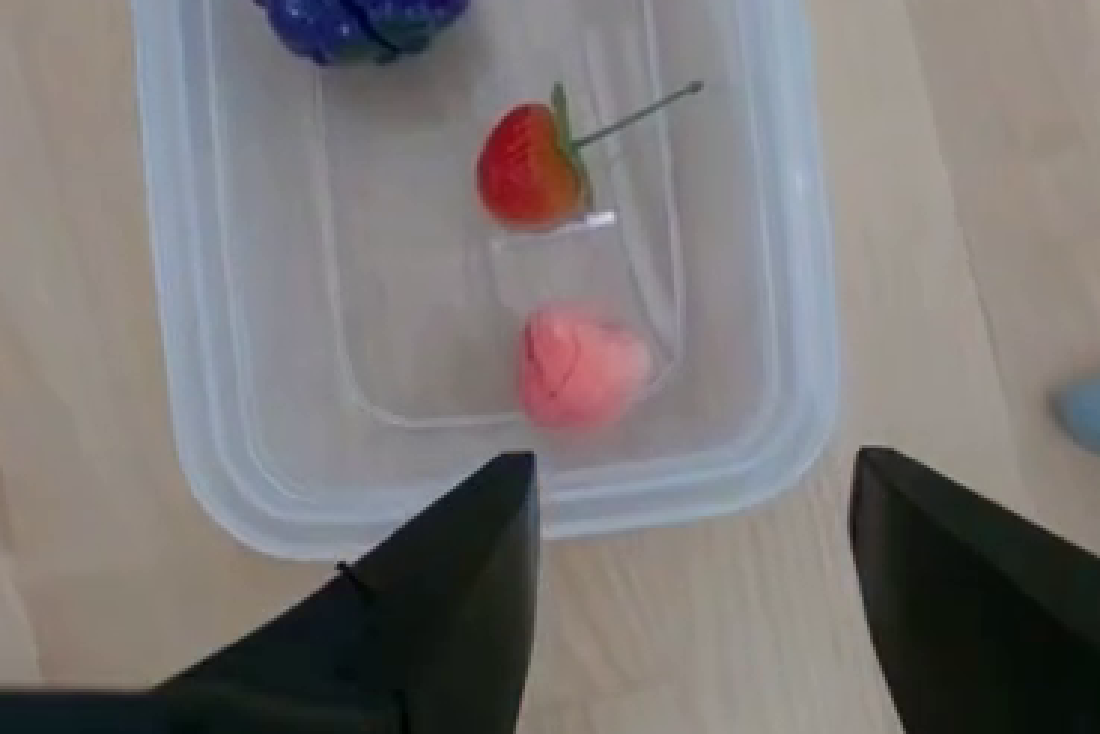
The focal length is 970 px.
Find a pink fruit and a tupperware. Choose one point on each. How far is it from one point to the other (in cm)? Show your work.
Pink fruit: pixel (585, 353), depth ≈ 20.5 cm
Tupperware: pixel (347, 287), depth ≈ 22.4 cm
Offset in the image plane ≈ 5.7 cm
Depth offset = 22.4 - 20.5 = 1.9 cm
Total distance = sqrt(offset in the image plane^2 + depth offset^2) = sqrt(5.7^2 + 1.9^2) = 6.0 cm
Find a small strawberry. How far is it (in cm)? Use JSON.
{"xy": [532, 174], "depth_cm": 21.0}
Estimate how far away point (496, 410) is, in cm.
22.4
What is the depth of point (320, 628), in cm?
6.6
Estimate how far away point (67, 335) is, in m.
0.219
